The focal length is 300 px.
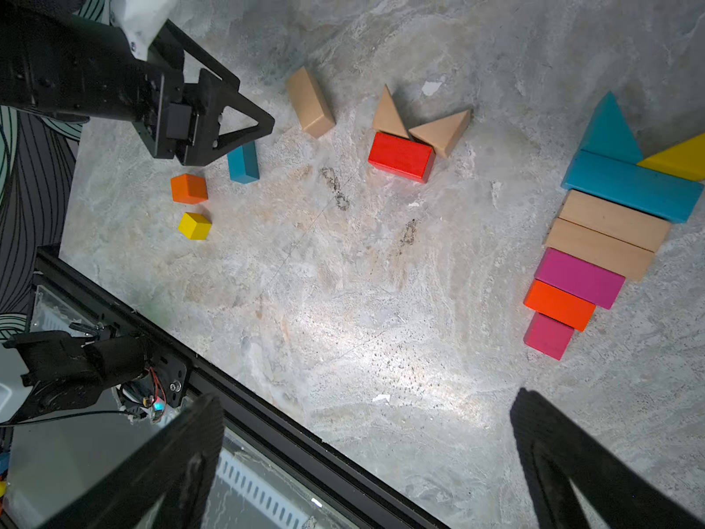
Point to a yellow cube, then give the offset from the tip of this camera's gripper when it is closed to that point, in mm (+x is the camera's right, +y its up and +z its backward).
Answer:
(194, 225), offset (-207, 97, -297)

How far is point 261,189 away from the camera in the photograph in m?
0.38

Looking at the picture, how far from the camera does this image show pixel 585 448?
0.07 meters

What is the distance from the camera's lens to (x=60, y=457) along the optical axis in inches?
21.89

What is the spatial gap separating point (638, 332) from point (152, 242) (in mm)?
583

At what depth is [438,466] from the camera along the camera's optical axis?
0.31 m

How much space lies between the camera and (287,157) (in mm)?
367

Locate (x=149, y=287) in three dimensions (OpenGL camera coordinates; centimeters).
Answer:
(-30.0, -3.2, -45.2)

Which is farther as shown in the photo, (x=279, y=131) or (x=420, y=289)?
(x=279, y=131)

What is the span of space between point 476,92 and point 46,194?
26.27 inches

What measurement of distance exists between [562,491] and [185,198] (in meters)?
0.44

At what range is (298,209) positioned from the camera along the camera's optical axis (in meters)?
0.36

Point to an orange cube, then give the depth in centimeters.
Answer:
(189,187), 39.1 centimeters

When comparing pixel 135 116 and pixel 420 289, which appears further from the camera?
pixel 420 289

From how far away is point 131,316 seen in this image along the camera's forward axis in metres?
0.47

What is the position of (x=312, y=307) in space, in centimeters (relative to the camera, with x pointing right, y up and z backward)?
(-4.7, -4.7, -35.6)

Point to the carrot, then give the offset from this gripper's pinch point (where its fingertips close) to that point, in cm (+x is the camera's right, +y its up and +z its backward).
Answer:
[606, 229], offset (21.1, 7.7, -14.8)

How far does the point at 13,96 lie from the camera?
0.18 m

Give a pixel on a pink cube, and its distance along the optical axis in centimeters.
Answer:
(549, 334), 26.0 centimeters

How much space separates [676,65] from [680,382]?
24.9cm

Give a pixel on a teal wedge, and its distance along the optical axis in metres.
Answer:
[610,128], 0.231 metres

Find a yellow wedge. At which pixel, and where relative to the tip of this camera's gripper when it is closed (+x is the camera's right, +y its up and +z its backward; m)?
(692,153), offset (0.252, 0.128, -0.118)

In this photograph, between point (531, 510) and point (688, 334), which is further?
point (531, 510)
